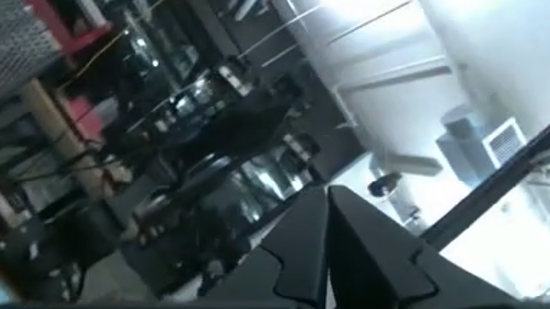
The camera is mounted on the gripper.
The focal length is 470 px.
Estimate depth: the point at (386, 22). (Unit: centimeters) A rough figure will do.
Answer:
Roughly 373 cm.
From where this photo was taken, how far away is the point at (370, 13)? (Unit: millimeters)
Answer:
Roughly 3820 mm.
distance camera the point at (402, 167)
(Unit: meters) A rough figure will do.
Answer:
Roughly 4.83 m.
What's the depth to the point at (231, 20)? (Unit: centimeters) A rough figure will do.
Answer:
Roughly 484 cm.
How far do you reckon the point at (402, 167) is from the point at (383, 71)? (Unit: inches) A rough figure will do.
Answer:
Roughly 44 in.
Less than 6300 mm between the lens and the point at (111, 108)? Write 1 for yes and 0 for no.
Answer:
1
